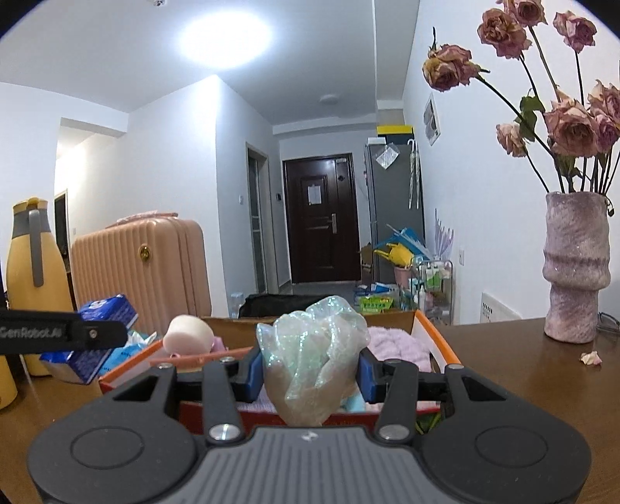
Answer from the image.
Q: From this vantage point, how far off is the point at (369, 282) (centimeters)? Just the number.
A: 416.5
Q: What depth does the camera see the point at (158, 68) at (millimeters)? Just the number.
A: 1996
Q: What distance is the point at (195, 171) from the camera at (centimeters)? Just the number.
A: 263.2
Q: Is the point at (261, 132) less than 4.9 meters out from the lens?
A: yes
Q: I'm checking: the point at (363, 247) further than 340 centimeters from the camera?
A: yes
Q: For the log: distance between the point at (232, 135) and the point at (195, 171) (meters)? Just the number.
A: 0.691
